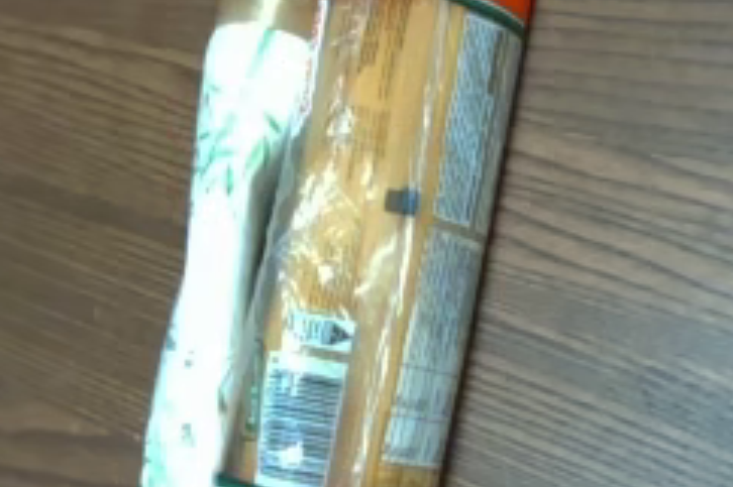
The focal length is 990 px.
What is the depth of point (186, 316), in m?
0.355
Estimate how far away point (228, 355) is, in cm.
34.0
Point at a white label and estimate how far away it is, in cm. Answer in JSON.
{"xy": [452, 258], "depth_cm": 34.7}
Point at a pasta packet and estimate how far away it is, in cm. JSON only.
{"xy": [368, 288], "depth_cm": 32.9}
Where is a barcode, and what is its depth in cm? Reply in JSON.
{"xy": [298, 379], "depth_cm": 32.1}
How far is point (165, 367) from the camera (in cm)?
36.3
